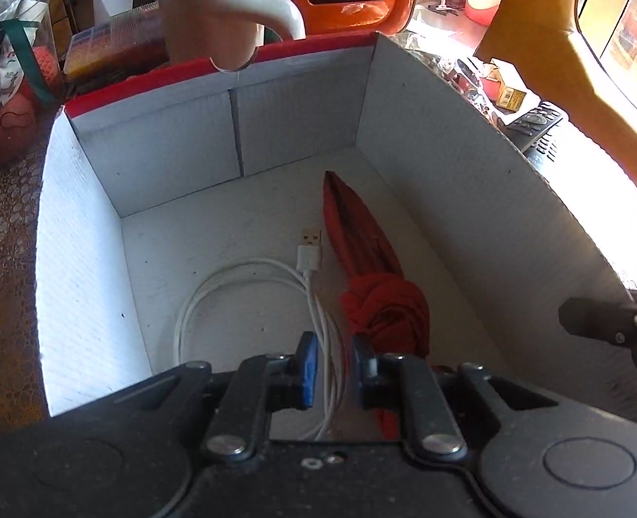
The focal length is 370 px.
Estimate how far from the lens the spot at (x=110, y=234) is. 0.198 m
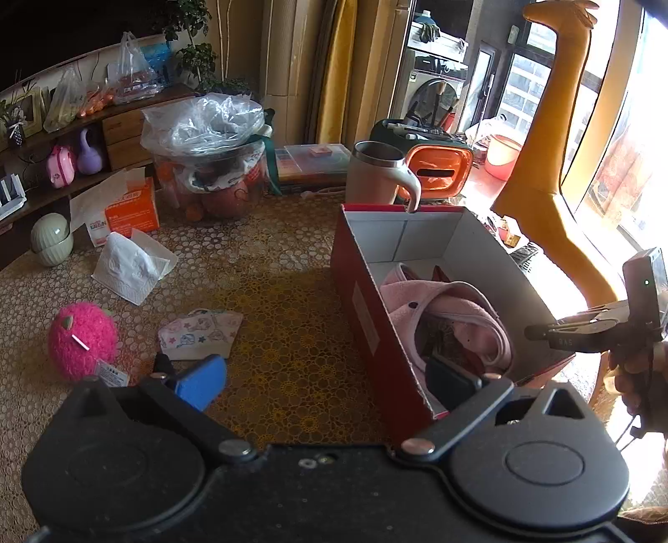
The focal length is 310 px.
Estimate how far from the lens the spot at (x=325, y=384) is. 0.332 m
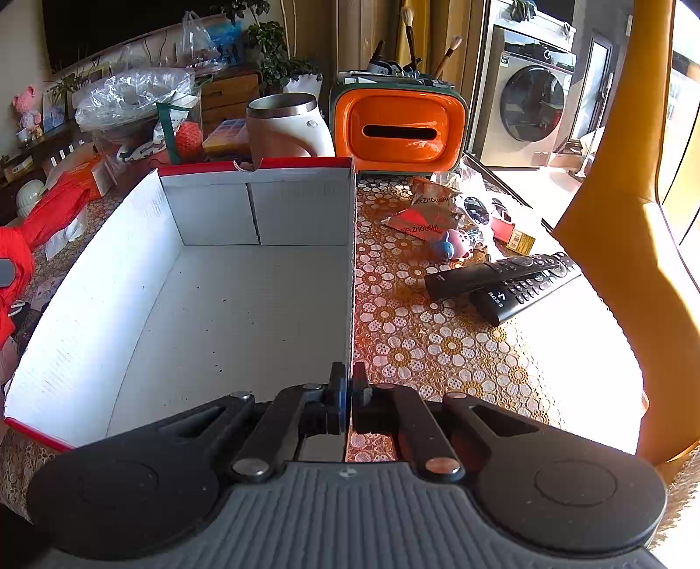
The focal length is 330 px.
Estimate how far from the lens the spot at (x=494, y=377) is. 0.250 m
